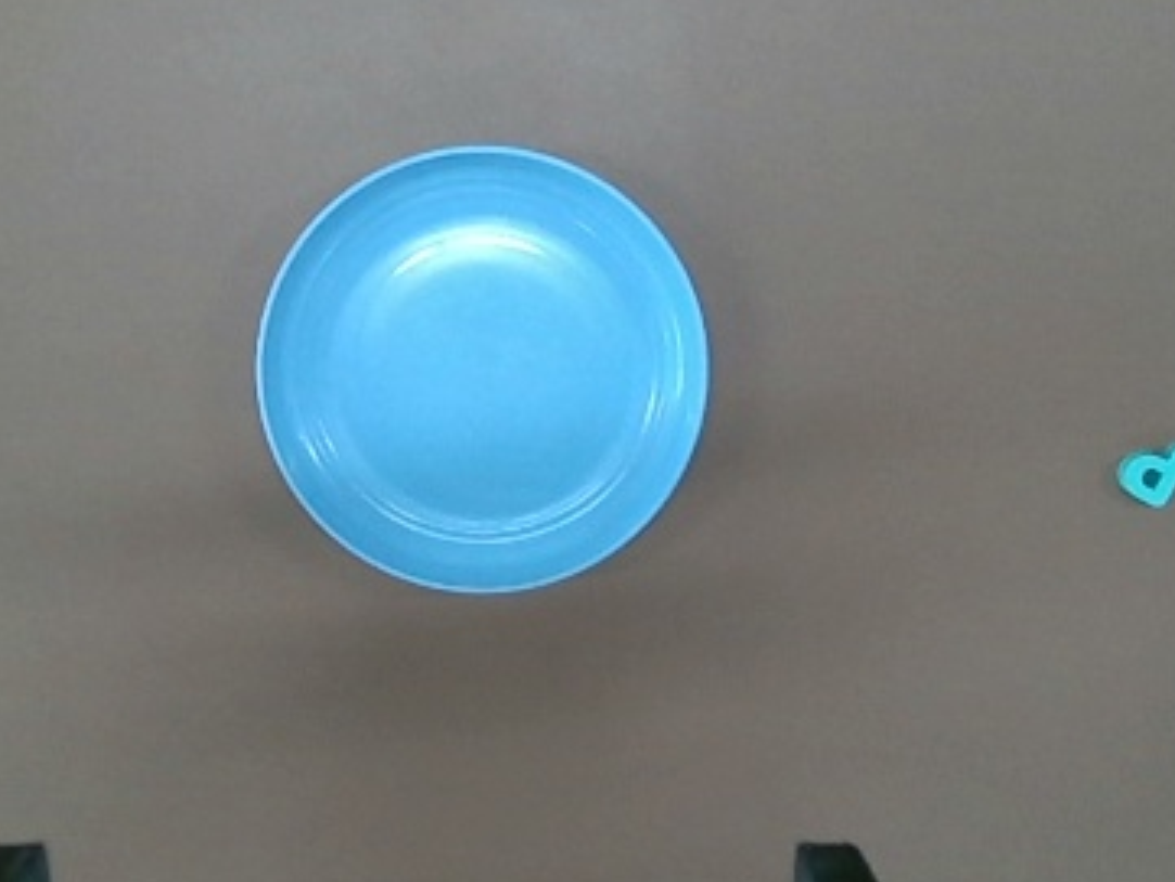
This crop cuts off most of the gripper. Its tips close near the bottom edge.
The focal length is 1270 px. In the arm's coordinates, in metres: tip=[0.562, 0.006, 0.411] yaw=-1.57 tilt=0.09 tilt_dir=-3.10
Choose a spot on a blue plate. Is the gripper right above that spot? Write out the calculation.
Blue plate: pixel (483, 372)
Going straight down, the gripper lands at: (478, 370)
Error right in the image ≈ 0.002 m
Error up in the image ≈ -0.001 m
Image right, in the arm's axes = (cos(yaw), sin(yaw)) = (cos(-1.57), sin(-1.57)) = (0.001, -1.000)
Image up, in the arm's axes = (-sin(yaw), cos(yaw)) = (1.000, 0.001)
Move = error right * image right + error up * image up = 0.002 * (0.001, -1.000) + (-0.001) * (1.000, 0.001) = (-0.001, -0.002) m
Target = tip + move = (0.562, 0.006) + (-0.001, -0.002) = (0.561, 0.004) m
Distance to move = sqrt((-0.001)^2 + (-0.002)^2) = 0.002 m
Lined up (within 0.02 m)? 0.002 < 0.02, so yes
